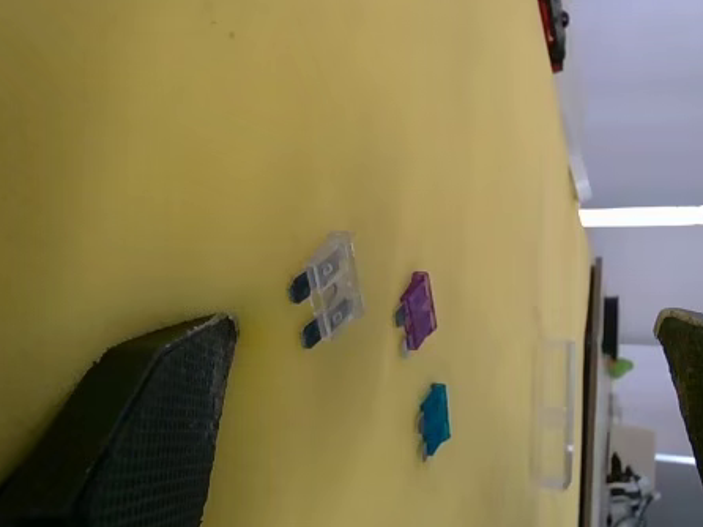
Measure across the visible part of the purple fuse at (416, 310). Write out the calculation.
True size ≈ 2.2 cm
Edge pixels: (416, 272), (416, 349)
Size in pixels = 349 − 272 = 77 px
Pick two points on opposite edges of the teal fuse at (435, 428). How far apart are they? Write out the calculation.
True size ≈ 2.3 cm
Edge pixels: (435, 384), (435, 455)
Size in pixels = 455 − 384 = 71 px
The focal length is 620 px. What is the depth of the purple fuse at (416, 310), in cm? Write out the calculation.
Depth = focal length × true size / size in pixels = 620 × 2.2 / 77 = 17.7 cm
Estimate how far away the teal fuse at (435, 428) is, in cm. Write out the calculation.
Depth = focal length × true size / size in pixels = 620 × 2.3 / 71 = 20.1 cm
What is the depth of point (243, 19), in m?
0.11
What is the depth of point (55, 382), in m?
0.07
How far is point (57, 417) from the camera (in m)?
0.07
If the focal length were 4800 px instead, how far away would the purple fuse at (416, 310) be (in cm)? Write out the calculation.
Depth = focal length × true size / size in pixels = 4800 × 2.2 / 77 = 137.1 cm
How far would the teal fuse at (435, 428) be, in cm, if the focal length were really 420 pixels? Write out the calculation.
Depth = focal length × true size / size in pixels = 420 × 2.3 / 71 = 13.6 cm
